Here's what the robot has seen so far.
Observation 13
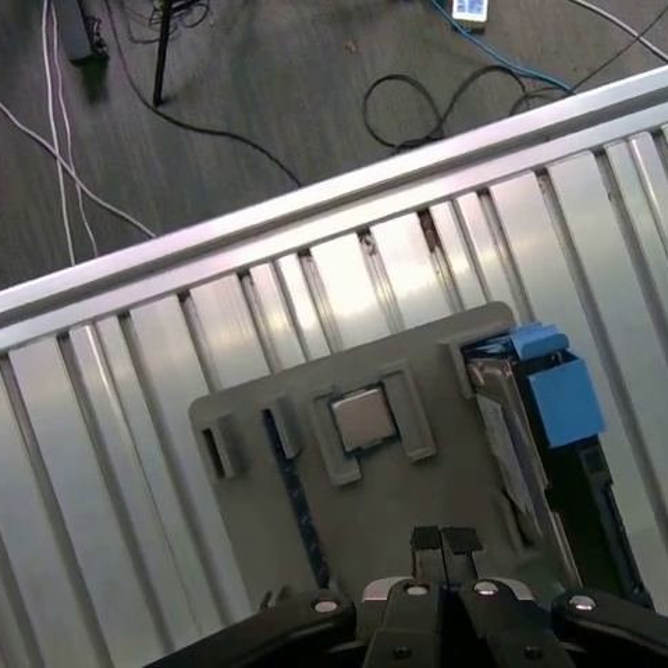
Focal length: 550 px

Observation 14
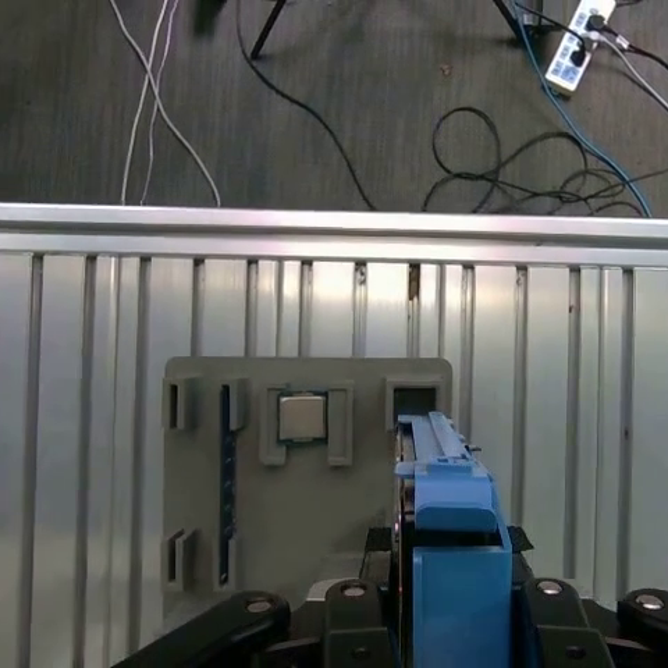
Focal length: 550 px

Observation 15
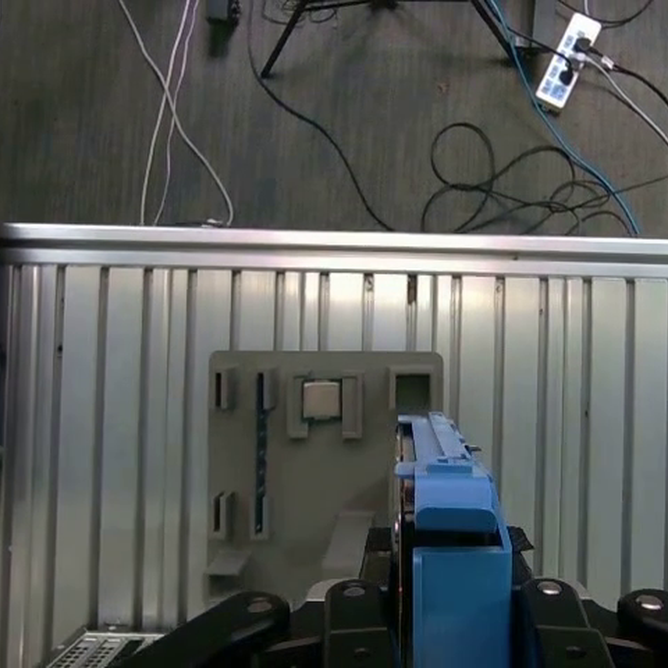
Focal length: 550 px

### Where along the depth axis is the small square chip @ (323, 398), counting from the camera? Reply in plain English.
The distance from the camera to the small square chip @ (323, 398) comes out to 18.9 in.

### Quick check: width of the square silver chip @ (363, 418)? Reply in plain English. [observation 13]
From the image, the width of the square silver chip @ (363, 418) is estimated at 1.3 in.

